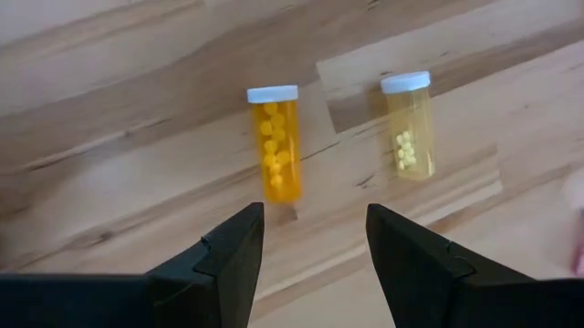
> To pick up the amber-yellow bottle near (274, 146), how wide is it across? Measure in cm.
Around 2.3 cm across.
> distance from camera to the paler yellow bottle near (408, 127)? Measure in cm.
Approximately 18.7 cm.
> The amber-yellow bottle near (274, 146): how long? Measure in cm.
close to 6.4 cm
